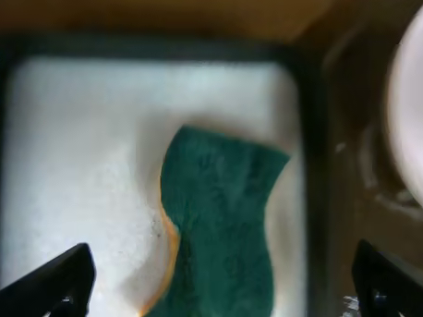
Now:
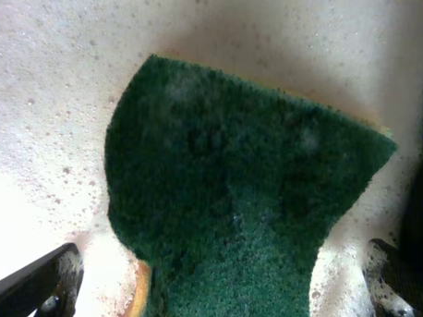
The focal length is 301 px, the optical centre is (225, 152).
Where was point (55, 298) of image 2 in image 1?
on the gripper
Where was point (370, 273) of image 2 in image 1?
on the gripper
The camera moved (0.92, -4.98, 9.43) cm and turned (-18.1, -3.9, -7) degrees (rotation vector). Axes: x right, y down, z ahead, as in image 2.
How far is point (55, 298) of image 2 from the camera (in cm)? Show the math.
Same point in image 1: it moves with the camera, so can't triangulate
Depth ≈ 8.2 cm
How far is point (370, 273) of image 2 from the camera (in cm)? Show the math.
Same point in image 1: it moves with the camera, so can't triangulate
Depth ≈ 9.2 cm
